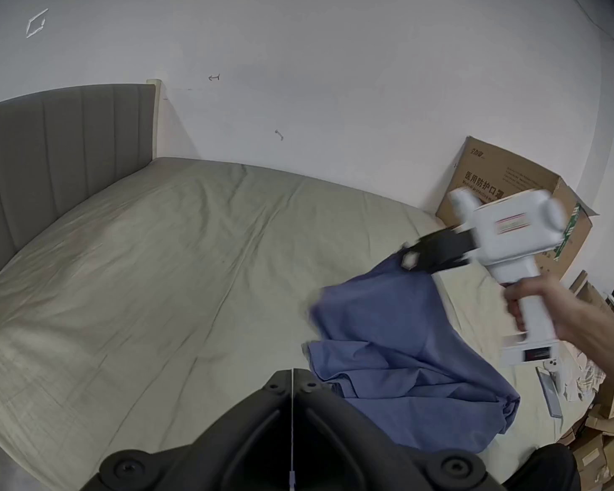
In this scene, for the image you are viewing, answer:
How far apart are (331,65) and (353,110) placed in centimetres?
23.1

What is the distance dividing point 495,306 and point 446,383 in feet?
1.575

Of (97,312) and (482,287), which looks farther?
(482,287)

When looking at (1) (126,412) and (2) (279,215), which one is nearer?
(1) (126,412)

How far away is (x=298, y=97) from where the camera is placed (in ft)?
3.027

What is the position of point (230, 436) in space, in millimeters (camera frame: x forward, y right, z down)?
(53, -22, 57)

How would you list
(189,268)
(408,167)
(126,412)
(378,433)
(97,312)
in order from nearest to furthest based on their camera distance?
(378,433)
(126,412)
(97,312)
(189,268)
(408,167)

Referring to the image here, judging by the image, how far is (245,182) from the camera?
820 millimetres

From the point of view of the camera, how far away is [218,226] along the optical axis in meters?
0.525

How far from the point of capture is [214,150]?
3.299 ft

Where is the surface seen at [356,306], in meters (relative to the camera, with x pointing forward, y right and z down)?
(0.329, 0.071, 0.087)

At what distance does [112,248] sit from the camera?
0.374 meters

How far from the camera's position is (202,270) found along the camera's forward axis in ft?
1.288

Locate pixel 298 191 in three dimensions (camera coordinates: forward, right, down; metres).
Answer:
(0.873, -0.029, -0.202)

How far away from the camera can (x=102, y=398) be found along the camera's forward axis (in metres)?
0.162

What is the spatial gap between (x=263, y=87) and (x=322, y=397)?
1115 millimetres

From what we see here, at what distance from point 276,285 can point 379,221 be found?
0.537m

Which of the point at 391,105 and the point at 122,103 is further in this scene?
the point at 391,105

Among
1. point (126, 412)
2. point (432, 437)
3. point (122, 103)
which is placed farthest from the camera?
point (122, 103)

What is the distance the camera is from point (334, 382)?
0.892 ft

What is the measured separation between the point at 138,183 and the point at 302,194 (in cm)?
57.6

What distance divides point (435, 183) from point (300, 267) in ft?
3.475

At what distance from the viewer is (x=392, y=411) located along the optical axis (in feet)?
0.796
